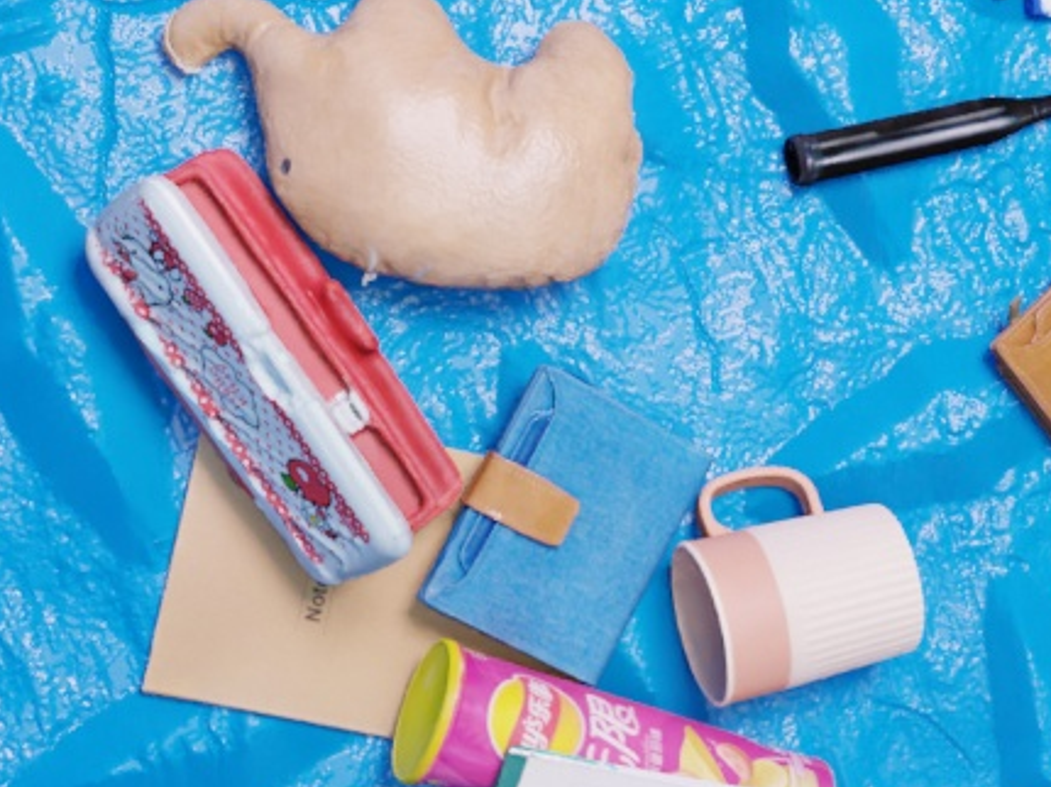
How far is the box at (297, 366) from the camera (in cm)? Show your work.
Edge pixels: (140, 179), (410, 547)
Real size ≈ 20.7 cm
Size in pixels = sqrt((410 - 140)^2 + (547 - 179)^2) = 456 px
Focal length ≈ 2240 px
Distance from the camera = focal length * real size / size in pixels = 2240 * 20.7 / 456 = 101.7 cm
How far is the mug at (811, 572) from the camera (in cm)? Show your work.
Edge pixels: (670, 586), (922, 586)
Real size ≈ 12.6 cm
Size in pixels = 922 - 670 = 252 px
Distance from the camera = focal length * real size / size in pixels = 2240 * 12.6 / 252 = 112.0 cm
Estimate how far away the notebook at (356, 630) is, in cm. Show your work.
Edge pixels: (166, 578), (546, 666)
Real size ≈ 19.1 cm
Size in pixels = sqrt((546 - 166)^2 + (666 - 578)^2) = 390 px
Distance from the camera = focal length * real size / size in pixels = 2240 * 19.1 / 390 = 109.7 cm
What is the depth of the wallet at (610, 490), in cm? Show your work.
Edge pixels: (626, 407), (501, 643)
Real size ≈ 13.0 cm
Size in pixels = sqrt((626 - 501)^2 + (643 - 407)^2) = 267 px
Distance from the camera = focal length * real size / size in pixels = 2240 * 13.0 / 267 = 109.1 cm
